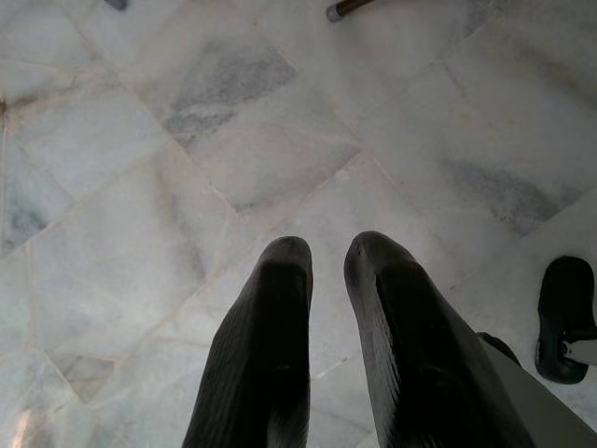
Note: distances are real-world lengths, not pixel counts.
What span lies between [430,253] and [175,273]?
0.46 metres

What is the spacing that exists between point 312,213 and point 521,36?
1.550ft

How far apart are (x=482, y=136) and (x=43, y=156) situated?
833mm

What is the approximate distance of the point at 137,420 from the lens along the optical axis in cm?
71.0

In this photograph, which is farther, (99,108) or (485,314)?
(99,108)

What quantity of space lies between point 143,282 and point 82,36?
51.0 cm

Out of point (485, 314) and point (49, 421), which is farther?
point (49, 421)

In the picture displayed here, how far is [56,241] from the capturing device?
0.74 metres

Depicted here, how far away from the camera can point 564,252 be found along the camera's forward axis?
61.7cm

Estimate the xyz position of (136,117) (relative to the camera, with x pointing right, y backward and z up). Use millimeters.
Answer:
(-318, -729, 208)

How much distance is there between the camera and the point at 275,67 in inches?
27.39

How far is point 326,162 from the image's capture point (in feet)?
2.21

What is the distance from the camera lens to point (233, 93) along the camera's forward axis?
703mm

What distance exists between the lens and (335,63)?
0.68 m

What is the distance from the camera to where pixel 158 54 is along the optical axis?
2.390 feet

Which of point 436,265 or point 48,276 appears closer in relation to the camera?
point 436,265

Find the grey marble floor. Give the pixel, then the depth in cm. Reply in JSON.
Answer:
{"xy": [187, 139], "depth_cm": 71.2}

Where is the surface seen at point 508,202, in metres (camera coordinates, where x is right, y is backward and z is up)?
(0.346, -0.633, 0.039)
